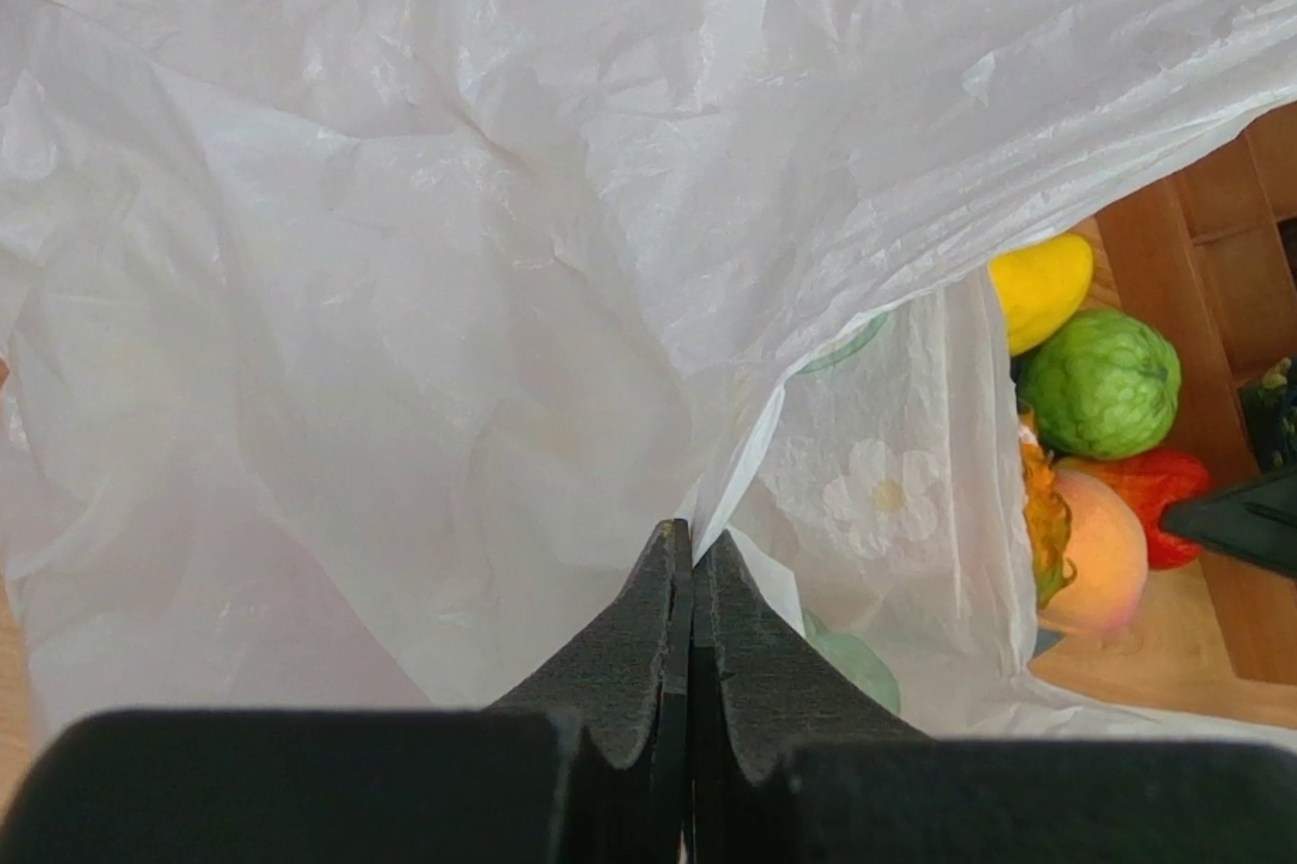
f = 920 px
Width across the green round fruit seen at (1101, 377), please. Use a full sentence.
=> From the image, the width of the green round fruit seen at (1101, 377) is estimated at 70 millimetres.
